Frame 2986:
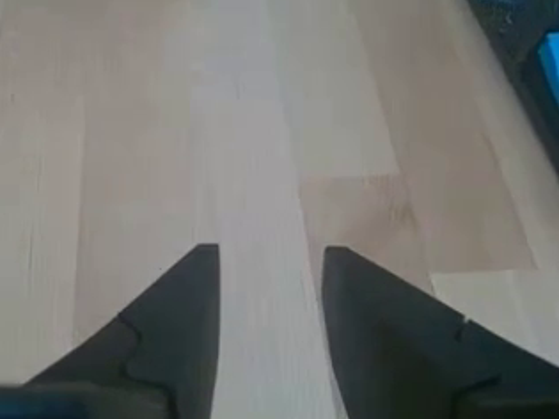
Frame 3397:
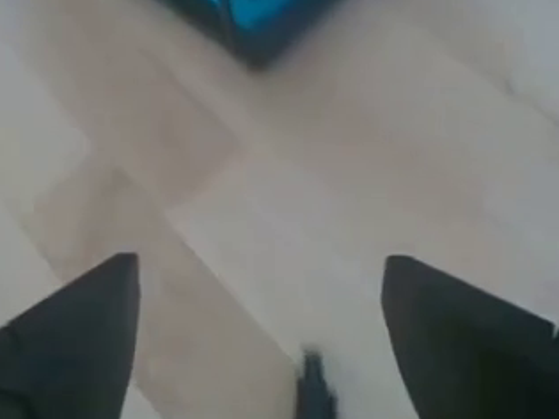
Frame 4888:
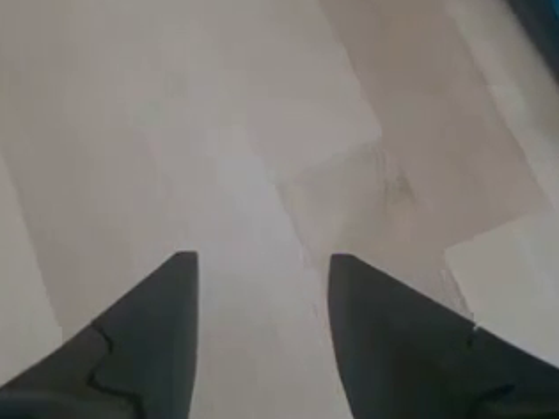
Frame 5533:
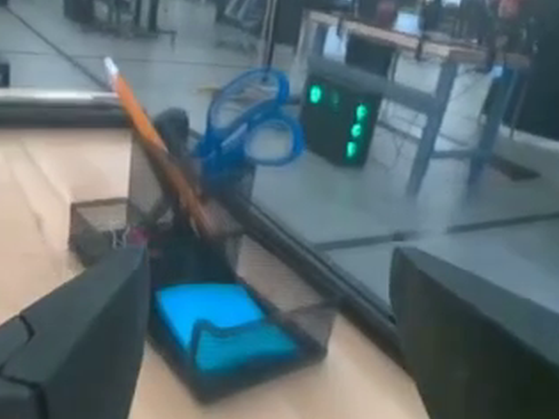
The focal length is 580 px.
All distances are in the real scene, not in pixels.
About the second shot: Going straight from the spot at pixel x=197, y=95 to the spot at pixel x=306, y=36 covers 5.7 cm.
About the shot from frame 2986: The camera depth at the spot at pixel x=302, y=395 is 21.0 cm.
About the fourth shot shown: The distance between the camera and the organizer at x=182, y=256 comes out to 41.7 cm.
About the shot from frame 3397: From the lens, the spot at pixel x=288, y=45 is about 26.1 cm away.
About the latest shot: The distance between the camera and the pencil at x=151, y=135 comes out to 44.6 cm.
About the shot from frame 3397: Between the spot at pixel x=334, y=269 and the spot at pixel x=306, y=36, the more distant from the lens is the spot at pixel x=306, y=36.
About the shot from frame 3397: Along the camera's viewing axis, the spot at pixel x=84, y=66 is 26.7 cm out.
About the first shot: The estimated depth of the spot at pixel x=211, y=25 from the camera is 29.9 cm.
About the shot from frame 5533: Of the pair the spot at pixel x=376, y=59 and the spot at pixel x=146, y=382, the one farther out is the spot at pixel x=376, y=59.
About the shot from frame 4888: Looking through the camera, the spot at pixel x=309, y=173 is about 22.4 cm away.
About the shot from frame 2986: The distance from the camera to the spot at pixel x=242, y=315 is 22.2 cm.
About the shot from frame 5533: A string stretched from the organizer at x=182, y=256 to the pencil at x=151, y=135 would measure 10.1 cm.
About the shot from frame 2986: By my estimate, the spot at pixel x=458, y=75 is 30.4 cm from the camera.
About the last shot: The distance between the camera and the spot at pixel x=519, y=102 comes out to 390.8 cm.
